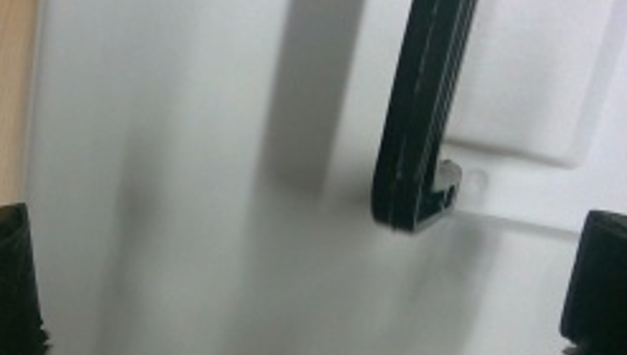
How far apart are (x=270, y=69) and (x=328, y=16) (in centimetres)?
1.6

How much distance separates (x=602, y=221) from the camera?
9.0 cm

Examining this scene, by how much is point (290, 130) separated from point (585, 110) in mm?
62

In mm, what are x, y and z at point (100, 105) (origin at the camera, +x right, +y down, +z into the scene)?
(-44, -15, 110)

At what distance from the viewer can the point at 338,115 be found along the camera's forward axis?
4.58 inches

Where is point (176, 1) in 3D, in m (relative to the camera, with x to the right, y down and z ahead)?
(-0.027, -0.035, 0.109)

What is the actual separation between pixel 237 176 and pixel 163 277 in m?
0.028

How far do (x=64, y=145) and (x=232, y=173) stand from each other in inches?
1.39

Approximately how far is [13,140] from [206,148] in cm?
17.9

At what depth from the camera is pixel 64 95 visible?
0.355 feet

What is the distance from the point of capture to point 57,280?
115mm

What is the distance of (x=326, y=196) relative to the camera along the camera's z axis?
11.8 cm

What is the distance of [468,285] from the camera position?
0.125m

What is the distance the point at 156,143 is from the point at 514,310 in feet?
0.286

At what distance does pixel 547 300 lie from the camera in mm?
128

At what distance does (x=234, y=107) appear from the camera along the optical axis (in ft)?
0.371

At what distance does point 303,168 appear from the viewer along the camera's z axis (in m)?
0.117

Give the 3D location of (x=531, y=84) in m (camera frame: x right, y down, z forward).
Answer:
(0.045, -0.019, 0.122)
